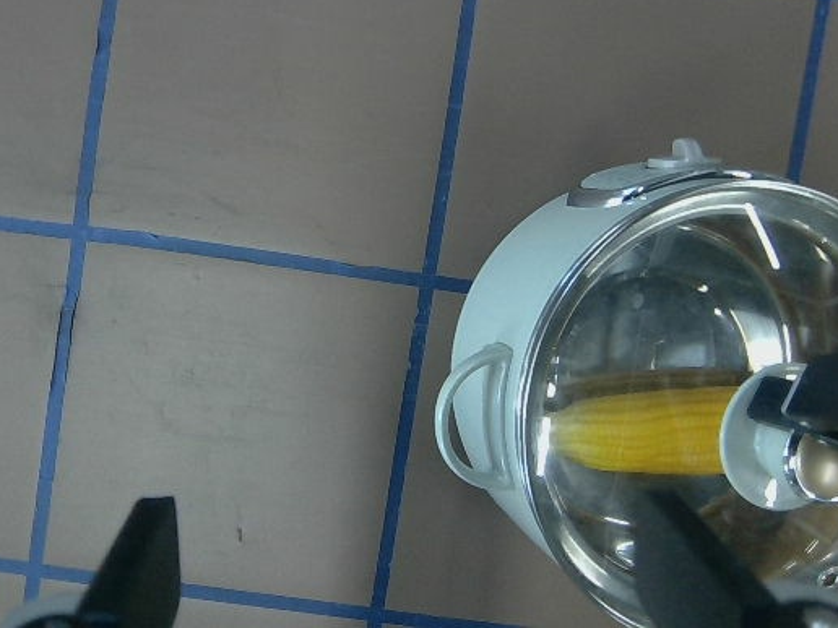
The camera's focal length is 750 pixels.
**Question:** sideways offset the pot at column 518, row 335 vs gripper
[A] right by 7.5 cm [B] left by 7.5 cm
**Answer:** A

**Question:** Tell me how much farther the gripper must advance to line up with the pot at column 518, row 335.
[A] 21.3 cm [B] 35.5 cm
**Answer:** A

